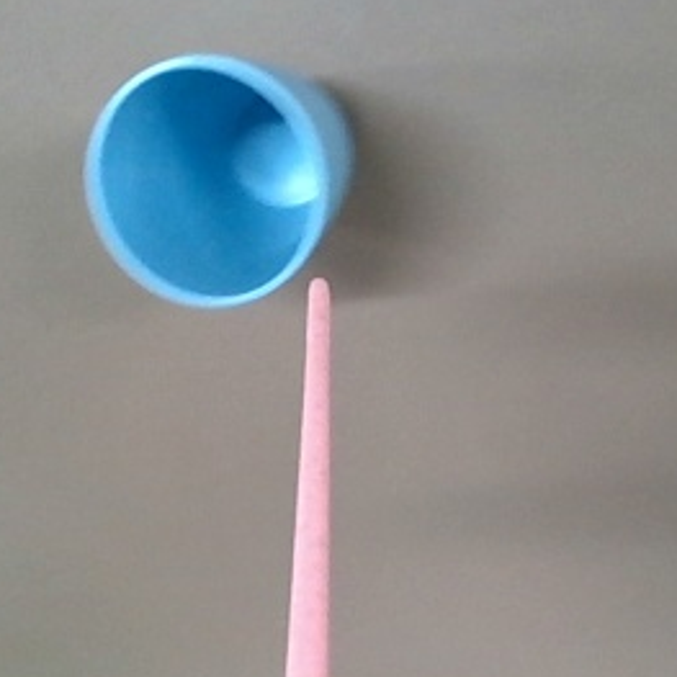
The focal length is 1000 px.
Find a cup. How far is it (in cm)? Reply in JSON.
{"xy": [217, 160], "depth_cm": 41.0}
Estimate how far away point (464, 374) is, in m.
0.445
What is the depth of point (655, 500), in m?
0.453
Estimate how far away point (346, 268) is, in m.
0.435
